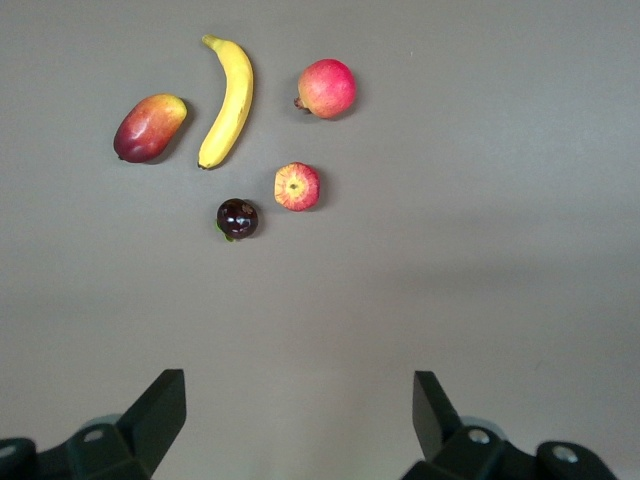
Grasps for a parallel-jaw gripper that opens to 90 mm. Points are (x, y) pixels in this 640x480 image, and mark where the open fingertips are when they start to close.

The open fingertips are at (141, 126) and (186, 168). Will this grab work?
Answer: No

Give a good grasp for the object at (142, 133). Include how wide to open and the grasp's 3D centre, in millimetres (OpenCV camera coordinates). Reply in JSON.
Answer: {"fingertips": [[130, 107], [174, 151]], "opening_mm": 89, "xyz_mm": [-252, -169, 569]}

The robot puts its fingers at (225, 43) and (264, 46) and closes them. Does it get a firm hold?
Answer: No

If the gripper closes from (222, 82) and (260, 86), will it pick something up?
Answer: Yes

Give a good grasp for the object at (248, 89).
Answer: [[220, 104], [259, 105]]

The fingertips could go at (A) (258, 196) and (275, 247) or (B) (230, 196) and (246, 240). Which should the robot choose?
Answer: B

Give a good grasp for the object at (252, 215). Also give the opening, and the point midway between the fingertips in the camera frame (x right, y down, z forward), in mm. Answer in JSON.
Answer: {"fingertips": [[230, 192], [249, 243]], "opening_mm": 81, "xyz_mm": [-126, -39, 587]}

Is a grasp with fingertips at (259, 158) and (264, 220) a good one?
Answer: No

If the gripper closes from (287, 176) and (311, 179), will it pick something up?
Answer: No

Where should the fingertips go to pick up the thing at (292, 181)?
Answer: [[295, 155], [301, 217]]

